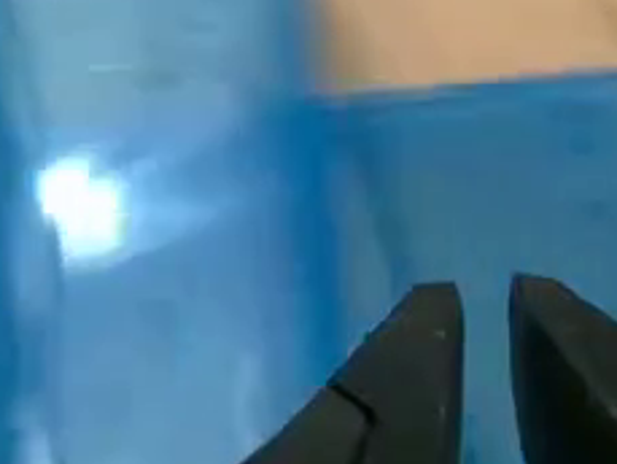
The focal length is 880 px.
Measured from the camera, the spot at pixel [340, 60] is 201 mm away.
Straight-line distance, the spot at pixel [57, 176] to the spot at pixel [79, 84]: 21 mm.
The spot at pixel [381, 47] appears at a camera distance of 201 mm.
